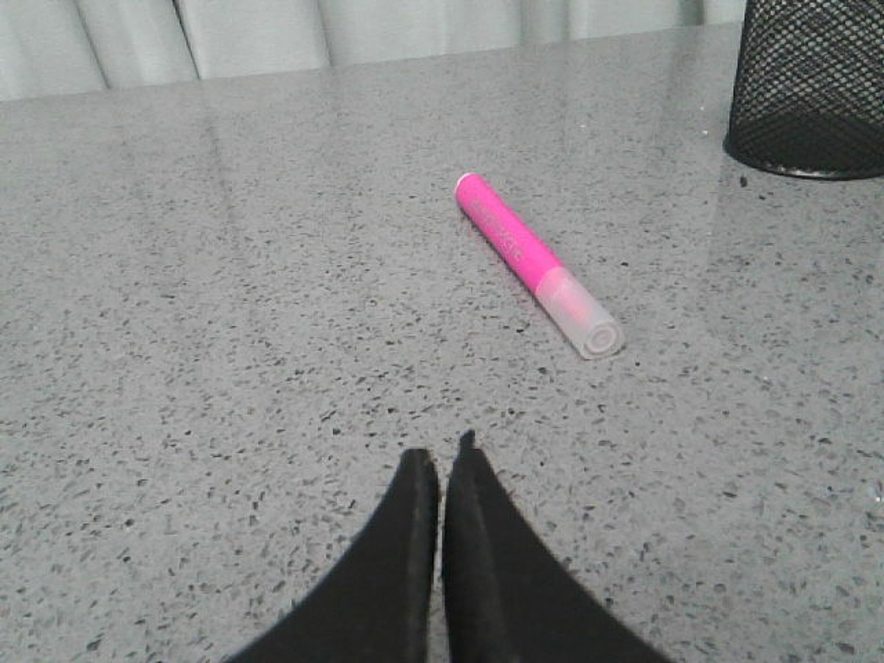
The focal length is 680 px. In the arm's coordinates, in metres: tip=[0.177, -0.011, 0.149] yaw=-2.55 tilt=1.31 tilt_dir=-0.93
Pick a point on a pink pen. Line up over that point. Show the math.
Pink pen: at (532, 261)
Spot straight below the gripper: (471, 646)
Offset right in the picture ~ 0.028 m
Offset up in the picture ~ 0.134 m
Picture right, in the arm's axes = (cos(yaw), sin(yaw)) = (cos(-2.55), sin(-2.55)) = (-0.830, -0.558)
Picture up, in the arm's axes = (-sin(yaw), cos(yaw)) = (0.558, -0.830)
Move = offset right * picture right + offset up * picture up = 0.028 * (-0.830, -0.558) + 0.134 * (0.558, -0.830) = (0.052, -0.127) m
New position = tip + move = (0.177, -0.011) + (0.052, -0.127) = (0.229, -0.138) m
Distance to move = sqrt(0.052**2 + (-0.127)**2) = 0.137 m
Lined up to begin with (within 0.02 m)? 0.137 >= 0.02, so no
